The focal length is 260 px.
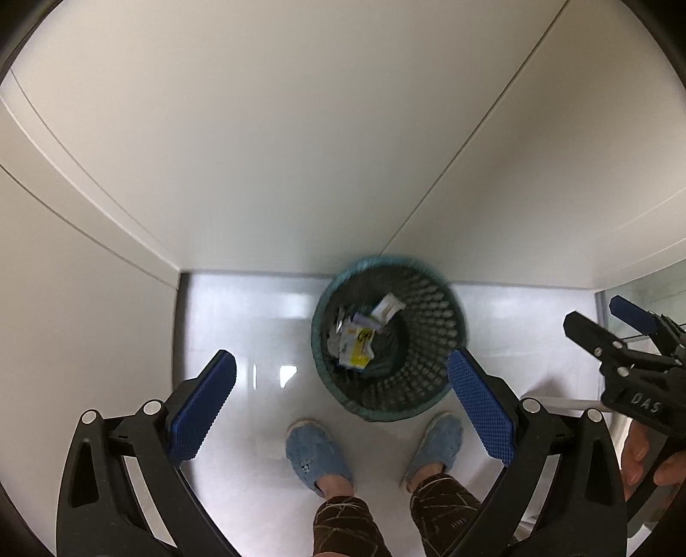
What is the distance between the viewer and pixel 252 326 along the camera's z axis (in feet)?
1.92

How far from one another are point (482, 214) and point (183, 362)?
0.67 meters

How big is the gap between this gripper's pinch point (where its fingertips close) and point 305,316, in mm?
489

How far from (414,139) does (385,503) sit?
80.3 cm

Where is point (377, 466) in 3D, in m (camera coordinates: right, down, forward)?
(0.095, 0.474, 0.555)

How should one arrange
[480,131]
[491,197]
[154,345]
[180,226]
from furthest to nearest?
[154,345], [180,226], [491,197], [480,131]

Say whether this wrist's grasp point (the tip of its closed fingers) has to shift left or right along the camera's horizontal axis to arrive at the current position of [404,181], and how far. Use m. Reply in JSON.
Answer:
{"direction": "right", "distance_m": 0.064}

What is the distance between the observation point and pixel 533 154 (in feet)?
0.57

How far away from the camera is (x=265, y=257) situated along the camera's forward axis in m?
0.46

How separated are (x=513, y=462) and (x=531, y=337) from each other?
0.82 metres

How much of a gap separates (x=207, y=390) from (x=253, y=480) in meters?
0.65

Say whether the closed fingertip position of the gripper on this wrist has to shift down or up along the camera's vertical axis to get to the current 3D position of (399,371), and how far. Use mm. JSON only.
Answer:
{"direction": "down", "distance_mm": 158}

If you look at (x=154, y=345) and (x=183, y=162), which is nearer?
(x=183, y=162)

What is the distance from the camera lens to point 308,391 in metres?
0.57

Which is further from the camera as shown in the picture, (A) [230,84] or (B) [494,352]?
(B) [494,352]

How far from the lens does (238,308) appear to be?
589 millimetres

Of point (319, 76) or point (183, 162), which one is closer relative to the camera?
point (319, 76)

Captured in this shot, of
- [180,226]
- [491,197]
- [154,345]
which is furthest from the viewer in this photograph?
[154,345]

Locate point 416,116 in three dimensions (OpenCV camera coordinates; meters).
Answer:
(0.056, -0.123, 0.162)

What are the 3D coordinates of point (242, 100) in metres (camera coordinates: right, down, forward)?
(-0.069, -0.128, 0.144)

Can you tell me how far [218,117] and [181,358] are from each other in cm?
56.7

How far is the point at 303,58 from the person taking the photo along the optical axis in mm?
115

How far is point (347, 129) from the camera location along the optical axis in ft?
0.59

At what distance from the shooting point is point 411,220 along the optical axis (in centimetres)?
32.7

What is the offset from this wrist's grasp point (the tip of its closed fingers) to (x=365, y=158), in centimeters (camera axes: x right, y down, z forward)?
(2.2, -14.4, 8.4)

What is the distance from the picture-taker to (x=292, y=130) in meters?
0.18

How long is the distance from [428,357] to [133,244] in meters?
0.60
